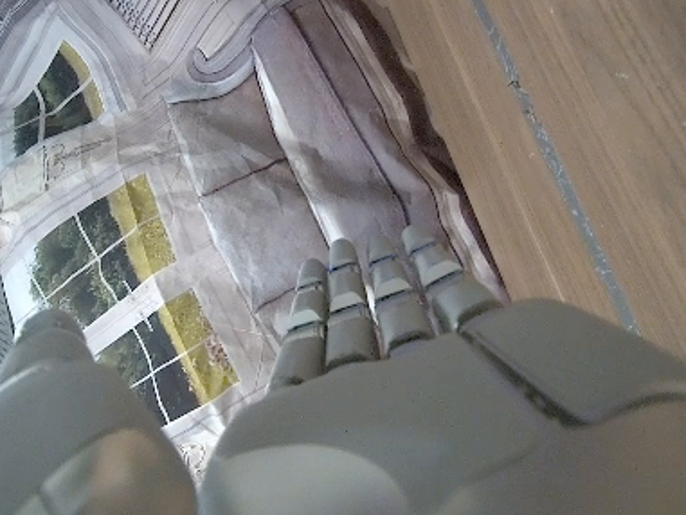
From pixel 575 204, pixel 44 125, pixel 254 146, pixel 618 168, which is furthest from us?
pixel 44 125

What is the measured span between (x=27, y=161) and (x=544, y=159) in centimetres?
79.8

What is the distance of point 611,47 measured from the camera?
23.0 cm

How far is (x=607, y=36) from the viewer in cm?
22.9

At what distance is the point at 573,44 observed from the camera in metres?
0.26

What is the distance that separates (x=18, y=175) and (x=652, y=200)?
2.814 feet

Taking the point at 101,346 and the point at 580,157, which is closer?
the point at 580,157

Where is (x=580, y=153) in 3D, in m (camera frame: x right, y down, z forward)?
(0.160, -0.064, 0.292)

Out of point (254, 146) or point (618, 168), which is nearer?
point (618, 168)

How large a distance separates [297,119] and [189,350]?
36.4cm

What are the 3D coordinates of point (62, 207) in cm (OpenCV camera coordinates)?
(-45.1, -7.3, 61.2)

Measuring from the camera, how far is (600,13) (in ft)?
0.75

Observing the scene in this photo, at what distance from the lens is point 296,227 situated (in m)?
0.59

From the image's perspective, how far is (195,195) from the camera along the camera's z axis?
0.60 m

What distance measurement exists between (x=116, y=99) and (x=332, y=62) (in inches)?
15.90

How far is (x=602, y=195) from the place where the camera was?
0.28m

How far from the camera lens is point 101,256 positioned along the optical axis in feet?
1.96

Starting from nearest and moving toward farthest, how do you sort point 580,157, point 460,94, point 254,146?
point 580,157 → point 460,94 → point 254,146

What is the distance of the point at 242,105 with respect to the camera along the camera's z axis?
0.67 metres

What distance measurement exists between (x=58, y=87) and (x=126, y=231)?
38.1cm

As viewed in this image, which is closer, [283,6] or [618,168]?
[618,168]

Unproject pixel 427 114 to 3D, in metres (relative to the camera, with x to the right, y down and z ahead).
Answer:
(0.125, -0.199, 0.633)

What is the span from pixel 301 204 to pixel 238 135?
0.532 ft
